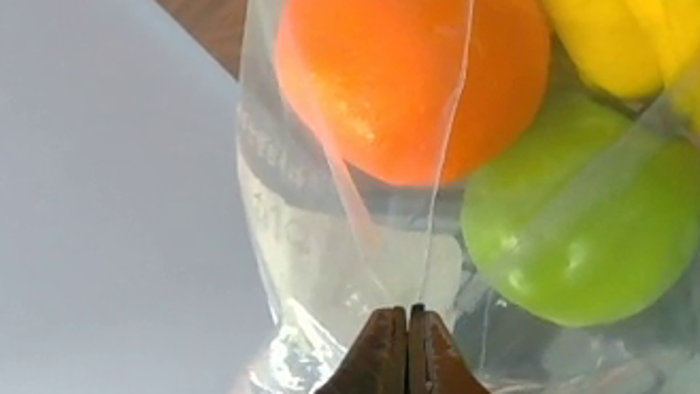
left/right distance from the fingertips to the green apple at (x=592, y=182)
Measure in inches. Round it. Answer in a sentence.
The left/right gap between the gripper fingers and the green apple at (x=592, y=182) measures 2 in to the right.

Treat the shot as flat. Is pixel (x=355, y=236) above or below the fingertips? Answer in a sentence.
In the shot, pixel (x=355, y=236) is above the fingertips.

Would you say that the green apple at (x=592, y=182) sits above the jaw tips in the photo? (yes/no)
Yes.

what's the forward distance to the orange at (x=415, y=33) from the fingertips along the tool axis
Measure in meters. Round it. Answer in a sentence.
The gripper's remaining advance to be level with the orange at (x=415, y=33) is 0.09 m.

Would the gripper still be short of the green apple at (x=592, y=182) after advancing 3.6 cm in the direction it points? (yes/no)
Yes

